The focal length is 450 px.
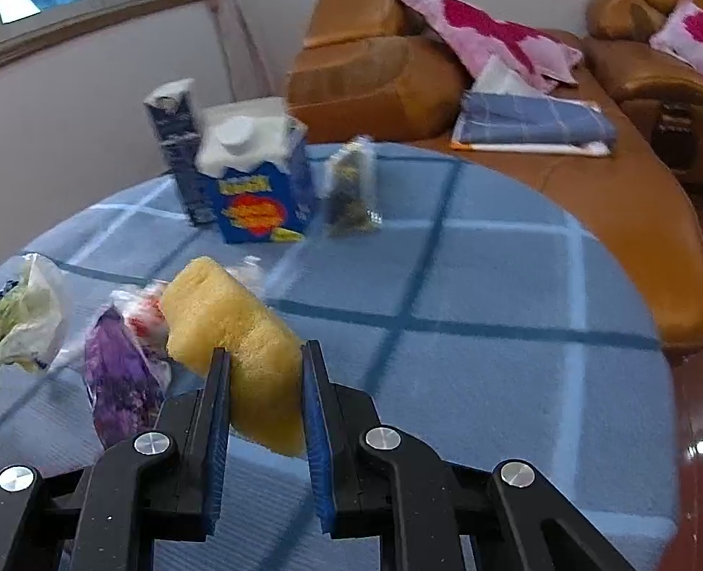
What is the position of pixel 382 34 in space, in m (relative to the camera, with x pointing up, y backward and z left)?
(0.703, -1.128, -0.116)

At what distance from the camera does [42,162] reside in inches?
51.22

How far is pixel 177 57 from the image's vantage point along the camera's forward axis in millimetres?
1912

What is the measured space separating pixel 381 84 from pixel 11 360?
3.438 feet

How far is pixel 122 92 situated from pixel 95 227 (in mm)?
1591

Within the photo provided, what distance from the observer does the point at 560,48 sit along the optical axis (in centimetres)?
149.3

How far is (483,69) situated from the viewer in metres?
1.16

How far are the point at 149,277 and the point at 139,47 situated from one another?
6.130ft

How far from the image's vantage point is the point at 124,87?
5.319 feet

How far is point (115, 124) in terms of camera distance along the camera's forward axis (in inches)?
63.81

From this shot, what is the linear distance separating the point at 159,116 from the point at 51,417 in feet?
0.85

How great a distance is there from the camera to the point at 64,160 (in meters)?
1.40

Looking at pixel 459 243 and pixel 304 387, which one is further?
pixel 459 243

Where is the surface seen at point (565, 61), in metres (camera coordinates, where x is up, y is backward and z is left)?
(0.832, -1.454, -0.887)

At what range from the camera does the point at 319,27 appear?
122.3cm

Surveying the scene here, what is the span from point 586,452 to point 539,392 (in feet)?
0.14

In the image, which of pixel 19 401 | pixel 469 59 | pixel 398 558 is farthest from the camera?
pixel 469 59

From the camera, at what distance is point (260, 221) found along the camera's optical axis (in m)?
0.36

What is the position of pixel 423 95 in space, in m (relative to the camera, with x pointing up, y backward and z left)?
(0.475, -1.064, -0.200)

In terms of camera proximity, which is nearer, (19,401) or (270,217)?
(19,401)

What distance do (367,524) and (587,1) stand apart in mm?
2647

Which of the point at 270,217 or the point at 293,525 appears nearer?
the point at 293,525

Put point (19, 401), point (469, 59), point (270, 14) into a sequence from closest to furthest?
1. point (19, 401)
2. point (469, 59)
3. point (270, 14)
